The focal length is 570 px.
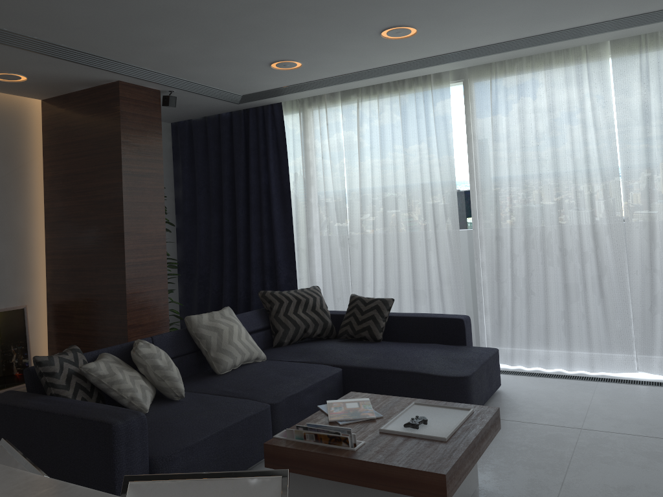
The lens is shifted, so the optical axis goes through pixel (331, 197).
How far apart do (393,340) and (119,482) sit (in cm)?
268

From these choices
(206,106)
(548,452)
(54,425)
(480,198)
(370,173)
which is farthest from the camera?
(206,106)

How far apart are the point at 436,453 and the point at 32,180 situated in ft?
14.8

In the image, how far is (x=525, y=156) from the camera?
4.68 m

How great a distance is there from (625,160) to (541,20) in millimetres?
1328

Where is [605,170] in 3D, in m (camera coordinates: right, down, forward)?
(2.12, -0.21, 4.42)

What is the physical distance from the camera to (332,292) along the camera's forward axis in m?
5.63

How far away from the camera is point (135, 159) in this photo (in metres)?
4.83

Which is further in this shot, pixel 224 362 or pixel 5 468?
pixel 224 362

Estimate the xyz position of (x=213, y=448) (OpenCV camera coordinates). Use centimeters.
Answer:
(-56, 119, 270)

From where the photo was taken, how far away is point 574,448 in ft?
9.96

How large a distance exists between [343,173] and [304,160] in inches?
17.7

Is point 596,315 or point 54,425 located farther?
point 596,315

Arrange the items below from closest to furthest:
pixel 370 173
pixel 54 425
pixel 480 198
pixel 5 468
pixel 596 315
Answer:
1. pixel 5 468
2. pixel 54 425
3. pixel 596 315
4. pixel 480 198
5. pixel 370 173

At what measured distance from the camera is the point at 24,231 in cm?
514

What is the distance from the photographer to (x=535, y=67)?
4.70 meters

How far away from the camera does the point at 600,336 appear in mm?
4430

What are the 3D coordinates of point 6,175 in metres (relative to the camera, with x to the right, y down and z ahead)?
(-2.87, -0.19, 5.04)

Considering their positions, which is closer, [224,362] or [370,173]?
[224,362]

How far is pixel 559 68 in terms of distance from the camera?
15.2ft

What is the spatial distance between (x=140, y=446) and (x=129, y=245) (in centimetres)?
255

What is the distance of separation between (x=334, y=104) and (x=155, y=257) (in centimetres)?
224

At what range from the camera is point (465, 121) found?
5102mm
